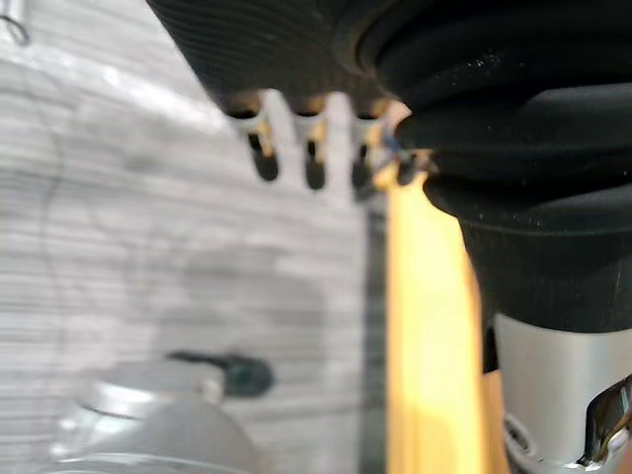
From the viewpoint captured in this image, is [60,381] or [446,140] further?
[60,381]

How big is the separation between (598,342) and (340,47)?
0.094 metres

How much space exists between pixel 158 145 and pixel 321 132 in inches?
21.04

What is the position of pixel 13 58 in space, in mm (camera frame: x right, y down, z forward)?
(-520, -310, 479)

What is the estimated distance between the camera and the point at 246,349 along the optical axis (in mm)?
542

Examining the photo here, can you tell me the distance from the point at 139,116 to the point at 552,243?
673 mm

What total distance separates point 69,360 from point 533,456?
564 mm

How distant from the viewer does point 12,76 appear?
1.556 feet

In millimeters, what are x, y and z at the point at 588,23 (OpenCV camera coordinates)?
(40, -34, 45)

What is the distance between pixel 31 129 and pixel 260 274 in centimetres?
43.5

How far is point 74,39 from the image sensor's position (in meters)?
0.530

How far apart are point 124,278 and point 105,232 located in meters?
0.083

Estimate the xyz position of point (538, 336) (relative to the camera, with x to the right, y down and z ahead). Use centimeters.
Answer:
(5.6, 2.4, 7.9)

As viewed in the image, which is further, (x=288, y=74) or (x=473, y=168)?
(x=288, y=74)

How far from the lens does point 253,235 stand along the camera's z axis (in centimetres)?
59.6

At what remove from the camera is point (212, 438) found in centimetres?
20.2

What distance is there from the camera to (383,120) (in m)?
0.119

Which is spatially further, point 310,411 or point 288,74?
point 310,411

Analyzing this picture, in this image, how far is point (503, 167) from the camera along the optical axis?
0.197 feet

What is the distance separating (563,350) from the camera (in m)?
0.077

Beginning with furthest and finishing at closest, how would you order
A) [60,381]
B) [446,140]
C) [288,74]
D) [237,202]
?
[237,202], [60,381], [288,74], [446,140]

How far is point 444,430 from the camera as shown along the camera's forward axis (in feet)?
1.498

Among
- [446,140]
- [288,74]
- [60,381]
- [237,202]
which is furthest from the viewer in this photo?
[237,202]
